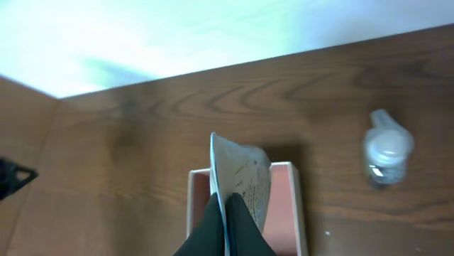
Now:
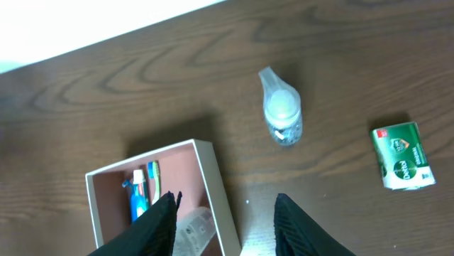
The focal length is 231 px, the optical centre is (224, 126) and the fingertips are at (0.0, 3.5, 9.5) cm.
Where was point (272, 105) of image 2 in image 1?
[381, 141]
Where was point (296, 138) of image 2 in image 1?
[397, 179]
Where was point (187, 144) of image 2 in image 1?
[281, 165]
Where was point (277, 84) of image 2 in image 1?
[390, 124]
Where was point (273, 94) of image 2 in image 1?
[384, 132]
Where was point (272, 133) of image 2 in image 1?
[370, 169]
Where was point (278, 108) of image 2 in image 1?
[387, 145]
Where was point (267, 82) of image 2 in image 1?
[380, 120]
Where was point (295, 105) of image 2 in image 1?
[406, 146]
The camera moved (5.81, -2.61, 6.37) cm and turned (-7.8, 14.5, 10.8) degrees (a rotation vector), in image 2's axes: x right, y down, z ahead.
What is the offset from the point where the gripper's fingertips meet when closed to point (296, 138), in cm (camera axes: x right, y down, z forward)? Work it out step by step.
Match in image 1: (397, 179)
Lens distortion: small, but the point shifts too little to triangulate reliably
Estimated depth ≈ 30.1 cm
Right of the camera = (x - centre x) * depth / focal length = (296 - 224) * 30.1 / 231 = 9.4 cm
Down from the camera = (y - centre y) * depth / focal length = (138 - 126) * 30.1 / 231 = 1.6 cm
Offset = (right, down, depth) - fingertips = (9.4, 1.6, 30.1) - (0.0, 3.5, 9.5) = (9.4, -1.9, 20.6) cm
Between the fingers? no
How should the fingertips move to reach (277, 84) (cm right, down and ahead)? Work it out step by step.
Match in image 1: (390, 124)
Lens distortion: small
Corrected for the turn = (390, 124) rotated by (7.8, -14.5, -10.8) degrees = (310, 72)
Shift in x = 310 - 277 = 33 px
Pixels from centre = 310 - 224 = 86 px
Depth = (focal length * move right - pixels from centre * move ahead) / shift = (231 * 5.81 - 86 * 6.37) / 33 = (1342.11 - 547.82) / 33 = 794.29 / 33 = 24.1 cm
Right of the camera = (x - centre x) * depth / focal length = (277 - 224) * 24.1 / 231 = 5.5 cm
Down from the camera = (y - centre y) * depth / focal length = (84 - 126) * 24.1 / 231 = -4.4 cm
Offset = (right, down, depth) - fingertips = (5.5, -4.4, 24.1) - (0.0, 3.5, 9.5) = (5.5, -7.9, 14.6) cm
Between the fingers? no
